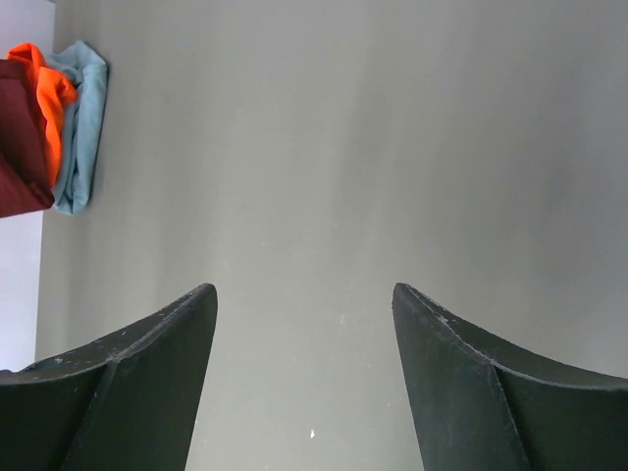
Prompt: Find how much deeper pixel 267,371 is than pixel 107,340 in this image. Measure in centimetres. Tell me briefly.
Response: by 24.1cm

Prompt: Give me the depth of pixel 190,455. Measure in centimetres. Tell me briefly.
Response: Somewhere near 40.4cm.

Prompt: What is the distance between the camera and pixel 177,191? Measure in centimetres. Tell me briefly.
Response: 39.9cm or so.

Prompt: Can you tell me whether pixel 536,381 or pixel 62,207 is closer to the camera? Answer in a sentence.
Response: Pixel 536,381 is the nearer one.

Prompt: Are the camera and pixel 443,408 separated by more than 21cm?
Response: no

